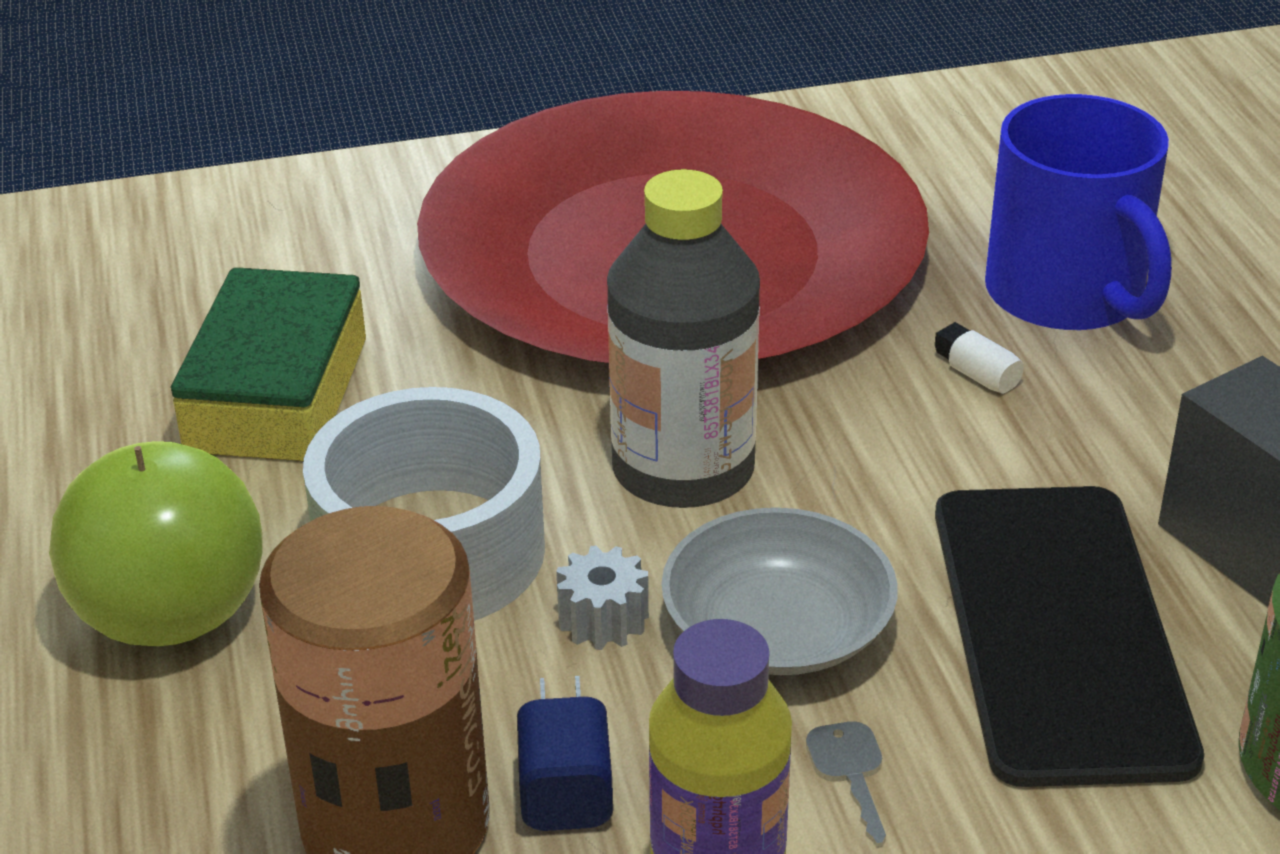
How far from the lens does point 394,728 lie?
659 mm

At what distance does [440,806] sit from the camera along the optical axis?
0.690 metres

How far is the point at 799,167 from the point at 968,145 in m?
0.099

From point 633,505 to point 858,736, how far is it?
0.158 m

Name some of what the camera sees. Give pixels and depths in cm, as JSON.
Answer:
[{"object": "can", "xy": [378, 683], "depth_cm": 64.6}, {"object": "plate", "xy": [583, 202], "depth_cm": 104.8}]

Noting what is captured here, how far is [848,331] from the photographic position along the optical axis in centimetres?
96.5

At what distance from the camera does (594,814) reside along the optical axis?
2.380 ft

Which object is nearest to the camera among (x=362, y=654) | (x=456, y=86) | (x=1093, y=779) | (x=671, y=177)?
(x=362, y=654)

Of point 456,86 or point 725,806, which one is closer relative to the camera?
point 725,806

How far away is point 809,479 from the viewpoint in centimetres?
88.1

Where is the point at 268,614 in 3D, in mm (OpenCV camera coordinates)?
(-115, 58, 649)

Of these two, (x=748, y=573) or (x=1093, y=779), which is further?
(x=748, y=573)

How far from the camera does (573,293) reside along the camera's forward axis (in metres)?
0.985

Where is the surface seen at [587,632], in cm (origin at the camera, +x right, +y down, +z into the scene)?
(-2.0, 7.9, 80.4)

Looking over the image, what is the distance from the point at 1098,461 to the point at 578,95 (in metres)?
1.724

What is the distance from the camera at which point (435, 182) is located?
1.029 meters

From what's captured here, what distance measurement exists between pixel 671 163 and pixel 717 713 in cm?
47.7

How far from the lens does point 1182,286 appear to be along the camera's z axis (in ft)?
3.249
